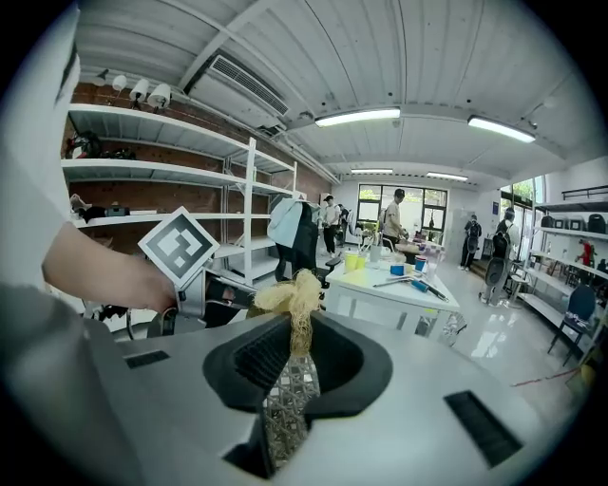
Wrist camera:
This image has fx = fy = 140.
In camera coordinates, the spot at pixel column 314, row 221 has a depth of 111.9 cm.
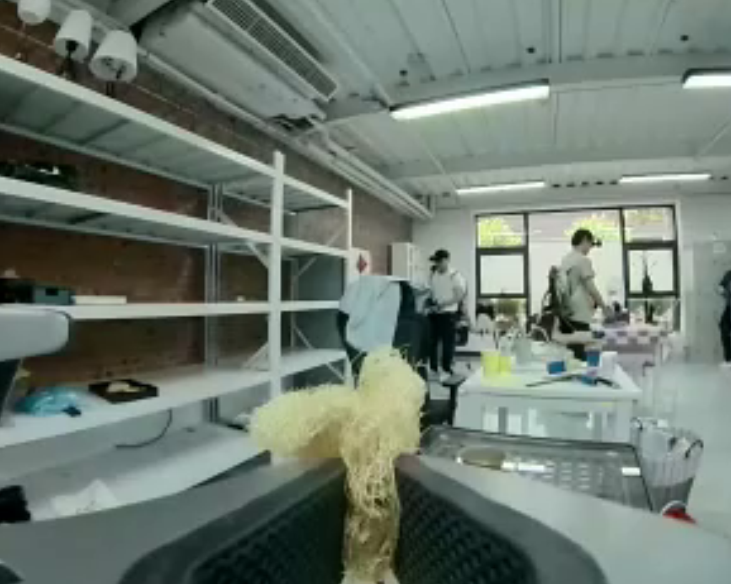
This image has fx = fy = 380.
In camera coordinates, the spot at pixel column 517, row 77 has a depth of 260.7 cm.
